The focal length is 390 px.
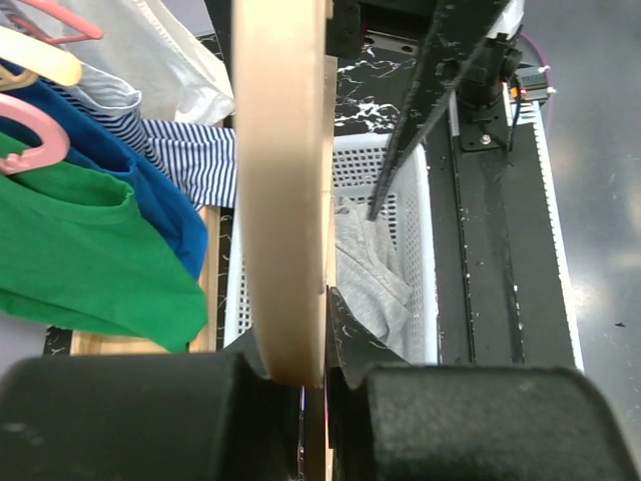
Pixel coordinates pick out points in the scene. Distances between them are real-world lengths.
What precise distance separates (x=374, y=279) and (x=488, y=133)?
0.299 m

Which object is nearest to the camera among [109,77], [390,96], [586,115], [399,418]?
[399,418]

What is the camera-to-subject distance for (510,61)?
1.632ft

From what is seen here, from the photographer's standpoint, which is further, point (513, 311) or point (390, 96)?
point (390, 96)

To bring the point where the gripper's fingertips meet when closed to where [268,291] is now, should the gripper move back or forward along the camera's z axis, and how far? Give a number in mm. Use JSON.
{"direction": "back", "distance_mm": 91}

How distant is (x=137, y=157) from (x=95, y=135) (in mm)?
72

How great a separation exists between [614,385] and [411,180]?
0.356 m

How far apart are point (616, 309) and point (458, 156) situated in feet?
0.969

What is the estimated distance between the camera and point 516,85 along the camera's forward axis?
610 millimetres

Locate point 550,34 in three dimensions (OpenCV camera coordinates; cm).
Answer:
(36.8, -33.7, 62.1)

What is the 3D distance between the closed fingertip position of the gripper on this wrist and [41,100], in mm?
351

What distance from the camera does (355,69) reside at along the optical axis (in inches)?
27.55

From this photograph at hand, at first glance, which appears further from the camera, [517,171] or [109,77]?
[517,171]

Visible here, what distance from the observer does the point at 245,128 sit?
0.160ft

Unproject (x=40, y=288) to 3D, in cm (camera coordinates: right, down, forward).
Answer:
(-37.0, 5.8, 50.8)

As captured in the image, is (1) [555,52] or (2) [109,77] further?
(1) [555,52]

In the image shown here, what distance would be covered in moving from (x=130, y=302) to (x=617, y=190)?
70.2 cm

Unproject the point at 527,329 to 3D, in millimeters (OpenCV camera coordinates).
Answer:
(271, 112, 512)

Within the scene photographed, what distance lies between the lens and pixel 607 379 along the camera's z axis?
477mm

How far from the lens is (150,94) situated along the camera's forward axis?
1.946 ft

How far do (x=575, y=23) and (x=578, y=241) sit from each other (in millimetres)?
361

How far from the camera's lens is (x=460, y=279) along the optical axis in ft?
1.840

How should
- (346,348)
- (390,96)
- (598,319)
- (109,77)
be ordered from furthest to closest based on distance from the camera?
(390,96)
(598,319)
(109,77)
(346,348)

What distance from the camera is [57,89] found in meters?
0.378

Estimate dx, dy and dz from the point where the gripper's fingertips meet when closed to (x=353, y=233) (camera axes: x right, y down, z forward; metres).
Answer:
(0.044, -0.033, 0.377)

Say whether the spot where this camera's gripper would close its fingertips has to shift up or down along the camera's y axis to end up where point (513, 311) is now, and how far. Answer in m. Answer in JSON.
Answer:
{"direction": "down", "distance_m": 0.071}

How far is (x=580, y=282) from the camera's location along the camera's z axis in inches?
20.23
